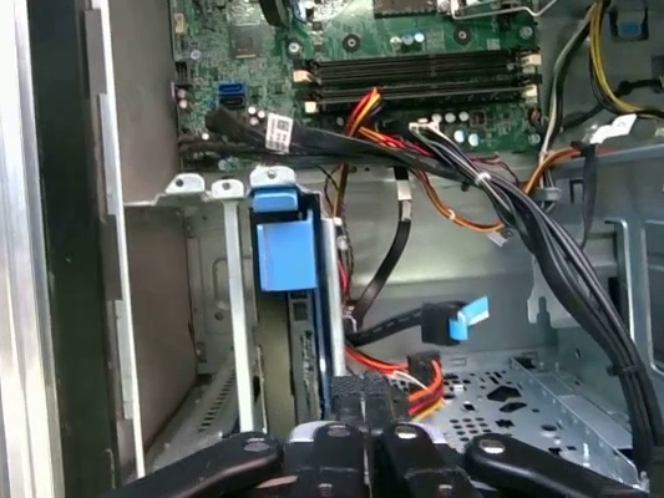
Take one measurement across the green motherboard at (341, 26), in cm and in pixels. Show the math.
True span ≈ 24.3 cm
Edges: (172, 26), (535, 26)
Span in pixels = 535 − 172 = 363 px
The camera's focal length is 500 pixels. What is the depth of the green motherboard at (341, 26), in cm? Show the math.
Depth = focal length × true span ÷ span in pixels = 500 × 24.3 ÷ 363 = 33.5 cm
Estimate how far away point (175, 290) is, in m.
0.307
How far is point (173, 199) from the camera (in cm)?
20.2
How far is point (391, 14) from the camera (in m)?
0.330
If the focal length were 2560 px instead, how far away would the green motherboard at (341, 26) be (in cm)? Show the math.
Depth = focal length × true span ÷ span in pixels = 2560 × 24.3 ÷ 363 = 171.4 cm
